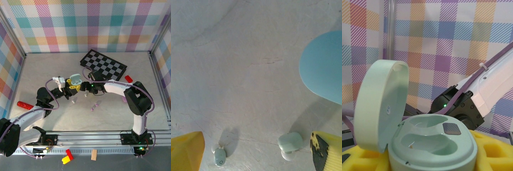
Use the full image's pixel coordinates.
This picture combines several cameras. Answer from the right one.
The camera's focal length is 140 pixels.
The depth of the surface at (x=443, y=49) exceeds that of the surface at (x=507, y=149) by 0.694 m.
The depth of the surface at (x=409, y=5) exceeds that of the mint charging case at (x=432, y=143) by 0.718 m.
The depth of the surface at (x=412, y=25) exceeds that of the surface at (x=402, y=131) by 0.727 m.
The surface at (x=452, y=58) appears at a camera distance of 0.748 m.
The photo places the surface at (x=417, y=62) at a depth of 0.829 m.
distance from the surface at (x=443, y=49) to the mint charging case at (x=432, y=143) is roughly 0.732 m
